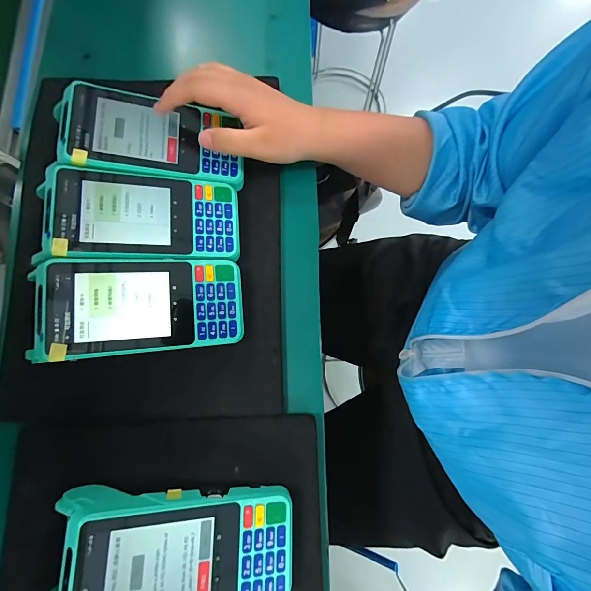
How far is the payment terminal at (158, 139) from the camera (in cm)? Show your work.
Edges: (58, 131), (242, 159)
Actual size ≈ 16.8 cm
Apparent size = √((242 − 58)² + (159 − 131)²) = 186 px
Focal length ≈ 320 px
Distance from the camera = focal length × actual size / apparent size = 320 × 16.8 / 186 = 28.9 cm
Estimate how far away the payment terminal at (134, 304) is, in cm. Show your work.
Edges: (34, 309), (242, 309)
Actual size ≈ 17.0 cm
Apparent size = 242 − 34 = 208 px
Distance from the camera = focal length × actual size / apparent size = 320 × 17.0 / 208 = 26.2 cm
